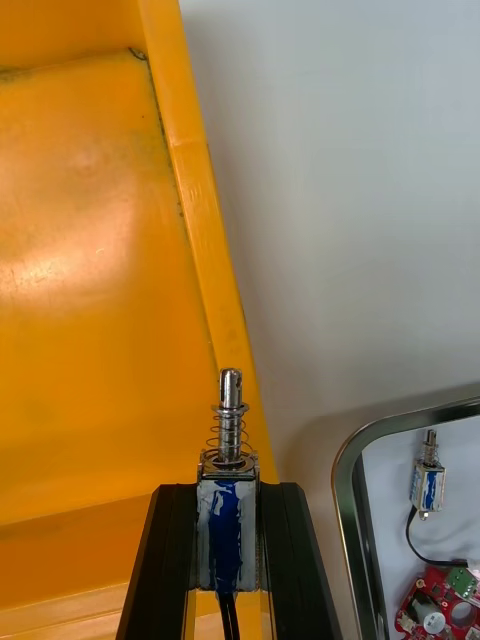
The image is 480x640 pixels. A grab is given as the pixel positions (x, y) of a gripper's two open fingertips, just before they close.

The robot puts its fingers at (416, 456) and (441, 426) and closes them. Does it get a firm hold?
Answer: No

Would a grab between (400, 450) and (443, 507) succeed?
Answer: Yes

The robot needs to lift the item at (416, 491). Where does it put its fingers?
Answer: [[396, 469], [452, 472]]

